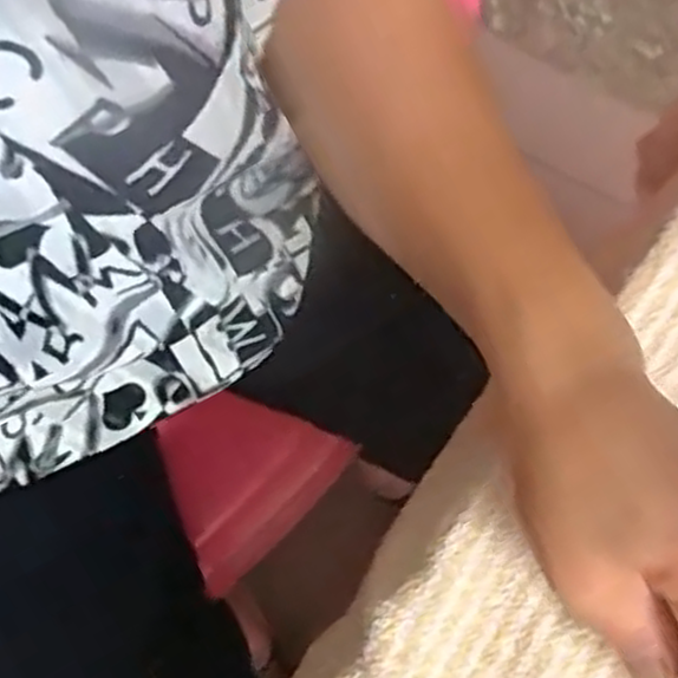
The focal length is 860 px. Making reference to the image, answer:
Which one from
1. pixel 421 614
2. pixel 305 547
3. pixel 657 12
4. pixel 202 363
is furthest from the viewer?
pixel 305 547

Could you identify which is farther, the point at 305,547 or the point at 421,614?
the point at 305,547

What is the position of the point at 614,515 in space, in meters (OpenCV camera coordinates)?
(0.077, 0.049, 0.230)

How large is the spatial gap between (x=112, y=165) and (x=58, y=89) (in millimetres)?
27

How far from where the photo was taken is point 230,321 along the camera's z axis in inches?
14.96

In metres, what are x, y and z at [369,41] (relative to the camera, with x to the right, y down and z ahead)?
(0.012, -0.104, 0.323)

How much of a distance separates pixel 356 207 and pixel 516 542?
143mm

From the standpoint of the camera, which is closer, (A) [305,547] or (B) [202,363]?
(B) [202,363]

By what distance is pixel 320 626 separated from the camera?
1.114 metres

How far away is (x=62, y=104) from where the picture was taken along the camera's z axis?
0.725 feet

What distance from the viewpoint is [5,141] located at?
0.713 ft

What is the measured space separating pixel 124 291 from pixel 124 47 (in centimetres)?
8.2

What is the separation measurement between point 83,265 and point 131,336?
0.037 metres

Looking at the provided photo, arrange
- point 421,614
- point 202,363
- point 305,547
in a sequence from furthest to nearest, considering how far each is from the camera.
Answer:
point 305,547
point 202,363
point 421,614

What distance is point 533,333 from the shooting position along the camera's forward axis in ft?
0.846

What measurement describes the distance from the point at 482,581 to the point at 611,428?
9.6cm

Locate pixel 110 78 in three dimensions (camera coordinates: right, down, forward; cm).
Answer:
(-5.5, -6.2, 22.5)

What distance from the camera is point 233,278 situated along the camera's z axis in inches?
12.98

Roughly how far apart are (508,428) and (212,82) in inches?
5.21

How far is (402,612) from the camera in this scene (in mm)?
302

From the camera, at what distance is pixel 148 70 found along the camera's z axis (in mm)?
231

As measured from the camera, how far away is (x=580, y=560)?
238 millimetres
